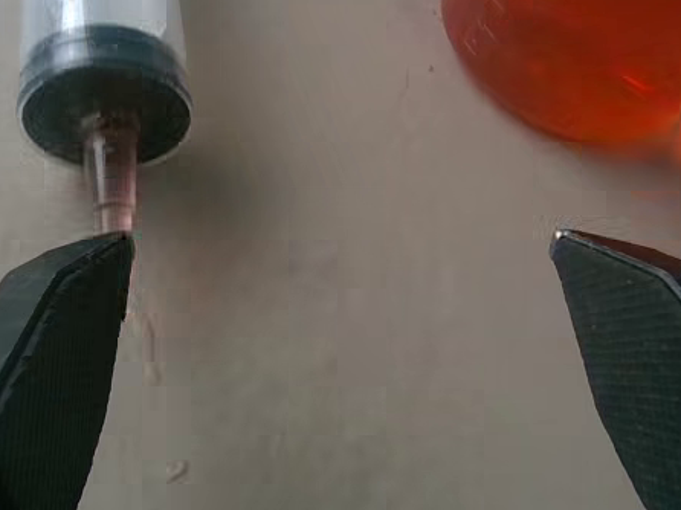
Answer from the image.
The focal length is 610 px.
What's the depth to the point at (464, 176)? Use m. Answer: 0.172
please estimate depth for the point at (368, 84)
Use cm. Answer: 17.9
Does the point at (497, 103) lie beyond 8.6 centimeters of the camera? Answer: yes
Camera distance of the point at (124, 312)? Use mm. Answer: 95
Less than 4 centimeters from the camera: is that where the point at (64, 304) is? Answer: no
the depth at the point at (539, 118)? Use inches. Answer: 7.2
